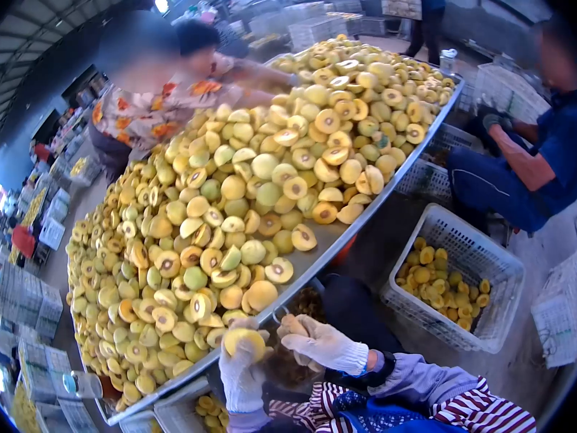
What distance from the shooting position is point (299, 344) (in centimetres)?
27.6

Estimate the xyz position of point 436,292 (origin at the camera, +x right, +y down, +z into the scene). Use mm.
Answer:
(583, 299, 692)

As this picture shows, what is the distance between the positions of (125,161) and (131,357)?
95.9cm

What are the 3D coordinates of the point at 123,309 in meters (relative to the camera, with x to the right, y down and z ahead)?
(-0.457, 0.264, 0.453)

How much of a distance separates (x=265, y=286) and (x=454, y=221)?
717mm

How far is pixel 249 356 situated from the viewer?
0.938ft

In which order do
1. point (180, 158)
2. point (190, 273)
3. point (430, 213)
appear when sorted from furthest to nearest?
point (430, 213) > point (180, 158) > point (190, 273)

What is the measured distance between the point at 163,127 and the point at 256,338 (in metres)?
0.91

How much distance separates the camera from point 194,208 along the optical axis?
21.41 inches

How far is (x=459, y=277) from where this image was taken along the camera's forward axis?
757 millimetres

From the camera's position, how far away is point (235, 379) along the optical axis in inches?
10.52

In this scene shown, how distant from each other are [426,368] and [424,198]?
3.077 feet

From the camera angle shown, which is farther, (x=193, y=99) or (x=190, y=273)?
(x=193, y=99)

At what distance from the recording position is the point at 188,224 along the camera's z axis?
545mm

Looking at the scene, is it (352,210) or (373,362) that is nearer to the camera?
(373,362)

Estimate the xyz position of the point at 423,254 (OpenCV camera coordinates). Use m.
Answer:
(0.562, 0.158, 0.789)

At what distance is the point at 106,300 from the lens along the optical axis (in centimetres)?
48.1

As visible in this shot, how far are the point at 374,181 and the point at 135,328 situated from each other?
0.76 metres

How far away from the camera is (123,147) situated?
86.9 centimetres

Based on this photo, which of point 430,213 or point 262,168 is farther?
point 430,213

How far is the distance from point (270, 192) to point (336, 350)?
16.50 inches

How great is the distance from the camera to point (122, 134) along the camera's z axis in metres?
0.75

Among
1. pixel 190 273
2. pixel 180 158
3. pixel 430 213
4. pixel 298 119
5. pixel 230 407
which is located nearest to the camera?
pixel 230 407
